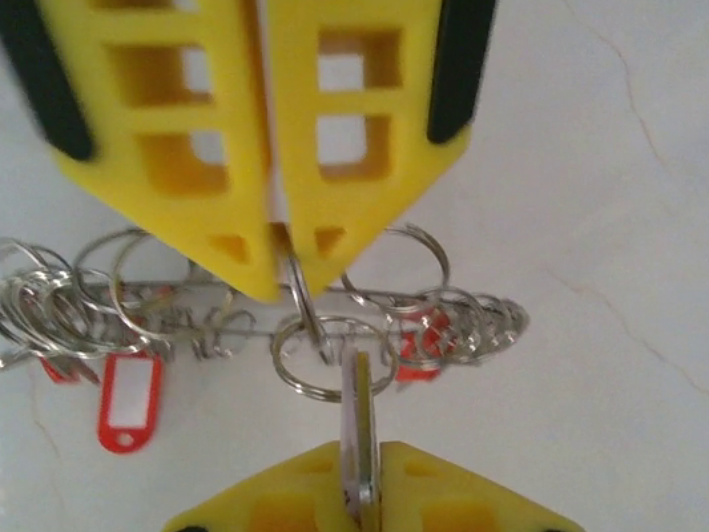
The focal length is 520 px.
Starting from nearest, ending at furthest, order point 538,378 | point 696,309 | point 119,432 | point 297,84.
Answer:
1. point 297,84
2. point 119,432
3. point 538,378
4. point 696,309

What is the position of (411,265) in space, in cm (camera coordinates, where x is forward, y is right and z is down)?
(26.8, 2.9, 0.0)

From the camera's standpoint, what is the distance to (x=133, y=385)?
0.752 feet

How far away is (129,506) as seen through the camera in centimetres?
22.1

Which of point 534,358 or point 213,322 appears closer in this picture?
point 213,322

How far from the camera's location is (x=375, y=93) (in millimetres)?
66

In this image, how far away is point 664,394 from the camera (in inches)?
11.44

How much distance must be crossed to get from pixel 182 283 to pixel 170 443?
0.231 ft

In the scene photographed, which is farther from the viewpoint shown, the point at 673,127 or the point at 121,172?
the point at 673,127

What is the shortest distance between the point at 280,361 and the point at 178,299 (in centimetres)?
5.4

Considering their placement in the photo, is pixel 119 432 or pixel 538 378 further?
pixel 538 378

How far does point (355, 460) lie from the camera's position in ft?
0.23

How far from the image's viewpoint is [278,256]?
0.08 metres

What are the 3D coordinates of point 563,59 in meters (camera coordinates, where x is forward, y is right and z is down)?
(0.314, 0.126, -0.125)

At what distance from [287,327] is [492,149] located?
0.15 meters

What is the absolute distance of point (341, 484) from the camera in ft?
0.24

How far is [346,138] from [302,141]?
214 millimetres

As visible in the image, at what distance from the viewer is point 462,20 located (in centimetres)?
6.1

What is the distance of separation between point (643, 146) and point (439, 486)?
0.31 meters

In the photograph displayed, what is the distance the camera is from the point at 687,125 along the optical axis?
32.8 cm

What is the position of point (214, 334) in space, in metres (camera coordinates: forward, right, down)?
(0.241, -0.064, 0.032)

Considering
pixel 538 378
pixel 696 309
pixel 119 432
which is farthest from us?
pixel 696 309

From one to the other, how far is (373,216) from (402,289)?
0.19 m
